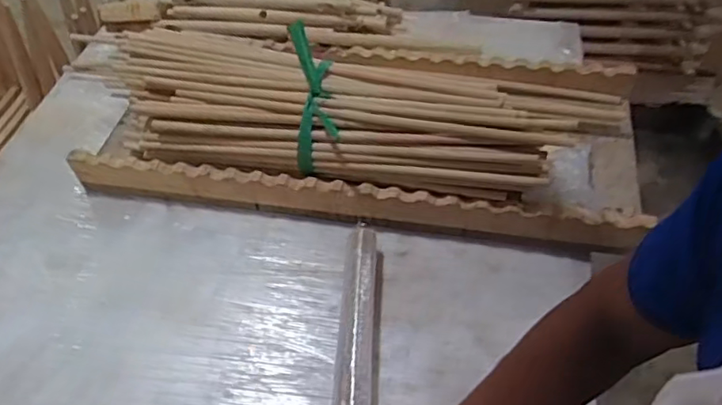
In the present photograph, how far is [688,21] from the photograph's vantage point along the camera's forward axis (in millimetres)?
1943

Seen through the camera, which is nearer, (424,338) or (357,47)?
(424,338)

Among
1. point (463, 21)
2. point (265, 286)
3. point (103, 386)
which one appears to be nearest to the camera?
point (103, 386)

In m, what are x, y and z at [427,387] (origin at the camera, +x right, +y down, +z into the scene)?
(0.082, 0.230, 0.737)

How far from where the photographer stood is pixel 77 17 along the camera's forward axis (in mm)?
1373

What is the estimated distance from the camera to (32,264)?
87.3cm

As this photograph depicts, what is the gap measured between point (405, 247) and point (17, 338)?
548mm

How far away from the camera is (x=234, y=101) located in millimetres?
897

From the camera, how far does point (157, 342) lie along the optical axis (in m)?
0.783

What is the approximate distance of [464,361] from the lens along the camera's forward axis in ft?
2.488

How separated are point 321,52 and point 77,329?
0.607 metres

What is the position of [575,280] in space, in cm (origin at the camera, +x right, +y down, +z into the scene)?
(29.4, 10.7, 81.7)

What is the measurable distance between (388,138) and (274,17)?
1.352ft

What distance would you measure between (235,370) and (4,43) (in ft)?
4.366

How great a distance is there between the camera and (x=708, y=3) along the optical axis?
1.855 metres

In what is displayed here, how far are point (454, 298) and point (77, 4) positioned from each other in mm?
1274

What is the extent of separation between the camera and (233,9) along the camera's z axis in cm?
111.8

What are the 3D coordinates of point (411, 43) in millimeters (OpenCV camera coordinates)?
(94, -296, 1108)

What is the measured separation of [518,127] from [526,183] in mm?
76

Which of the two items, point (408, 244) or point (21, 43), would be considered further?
point (21, 43)

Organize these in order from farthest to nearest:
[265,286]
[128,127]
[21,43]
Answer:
[21,43] → [128,127] → [265,286]

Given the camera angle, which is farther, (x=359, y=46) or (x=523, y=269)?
(x=359, y=46)

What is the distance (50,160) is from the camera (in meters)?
1.013
